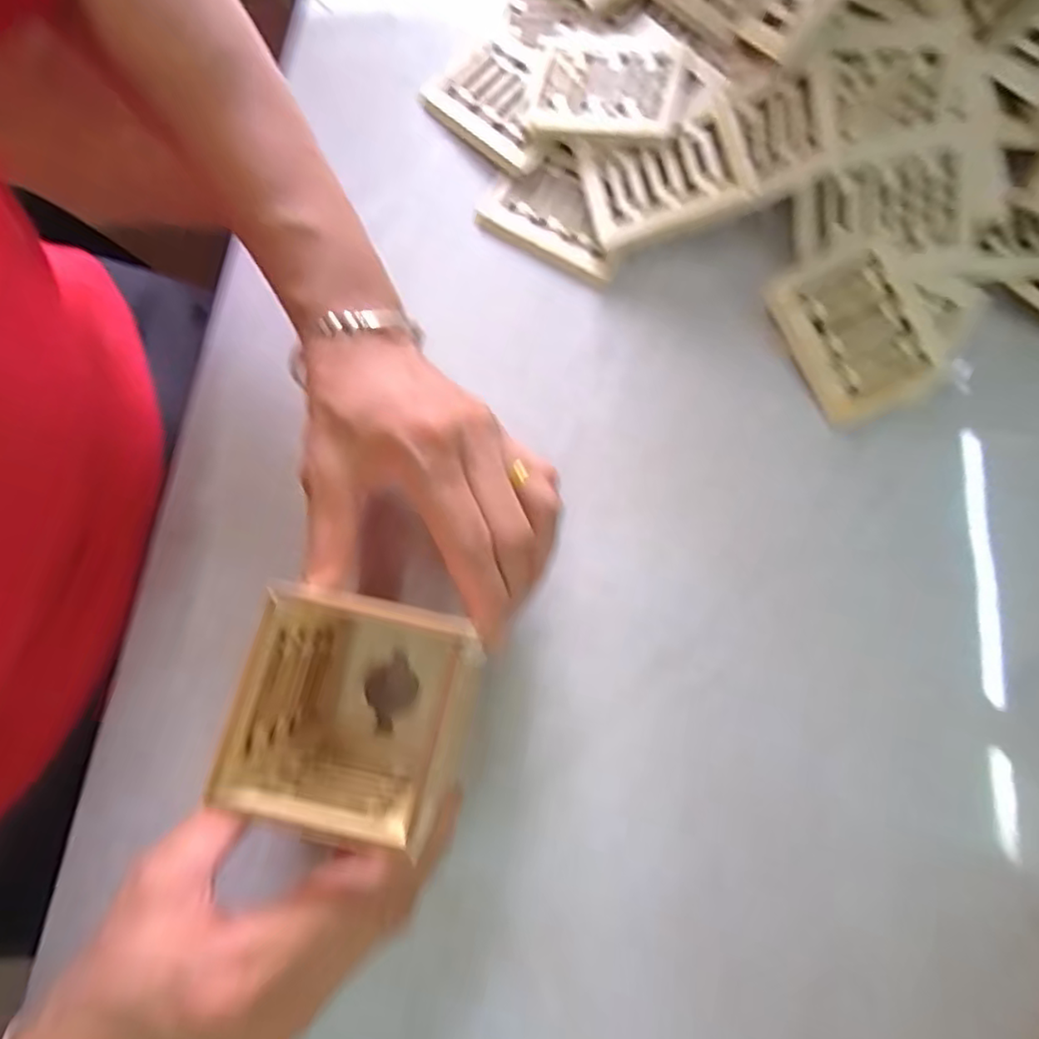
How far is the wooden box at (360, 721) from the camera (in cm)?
23.2
